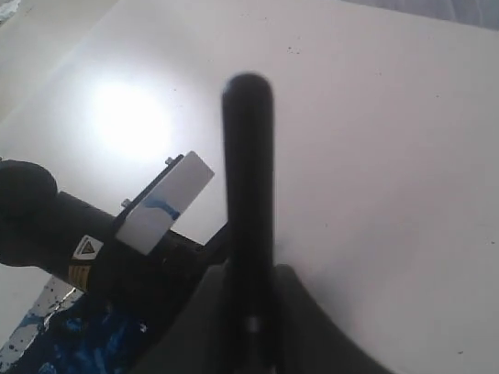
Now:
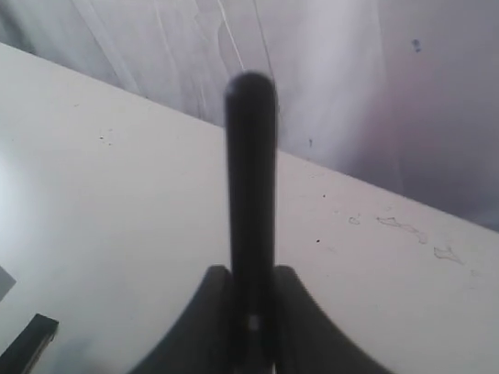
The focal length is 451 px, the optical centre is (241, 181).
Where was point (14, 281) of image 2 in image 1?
[212, 173]
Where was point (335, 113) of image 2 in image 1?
out of view
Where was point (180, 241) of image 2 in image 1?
[377, 147]
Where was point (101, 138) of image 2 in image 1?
[289, 48]
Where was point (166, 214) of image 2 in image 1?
[360, 118]
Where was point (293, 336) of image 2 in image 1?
on the gripper
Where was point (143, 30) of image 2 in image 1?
out of view
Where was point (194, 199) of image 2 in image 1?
[393, 101]
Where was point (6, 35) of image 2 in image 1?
out of view
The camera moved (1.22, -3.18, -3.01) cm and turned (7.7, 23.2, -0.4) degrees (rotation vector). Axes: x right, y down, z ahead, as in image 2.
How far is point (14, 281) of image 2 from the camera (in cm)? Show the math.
Same point in image 1: (212, 173)
Lens distortion: small
Corrected for the turn = (212, 173) rotated by (-7.7, -23.2, 0.4) degrees = (11, 237)
Shift in y = 237 - 281 = -44 px
Pixels from centre = 237 - 181 = 56 px
Depth = (focal length * move down - pixels from centre * move ahead) / shift = (451 * (-3.18) - 56 * (-3.01)) / (-44) = (-1434.18 - (-168.56)) / (-44) = -1265.62 / (-44) = 28.8 cm
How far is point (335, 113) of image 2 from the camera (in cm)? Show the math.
Same point in image 1: out of view, so can't triangulate
Estimated depth: about 49.0 cm
